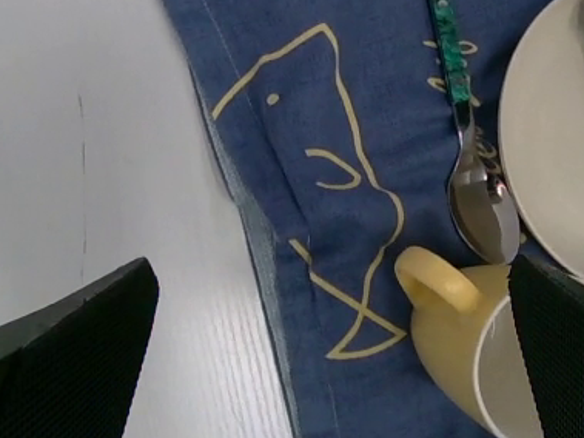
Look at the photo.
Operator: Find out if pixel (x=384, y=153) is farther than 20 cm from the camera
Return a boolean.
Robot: True
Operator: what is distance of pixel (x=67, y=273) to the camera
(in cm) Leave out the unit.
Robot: 31.7
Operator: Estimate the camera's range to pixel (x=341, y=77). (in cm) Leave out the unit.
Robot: 33.3
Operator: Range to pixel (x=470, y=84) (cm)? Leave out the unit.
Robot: 34.6
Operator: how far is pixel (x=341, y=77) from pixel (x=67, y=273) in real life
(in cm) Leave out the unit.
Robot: 18.0
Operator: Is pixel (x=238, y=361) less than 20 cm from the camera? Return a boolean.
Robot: False
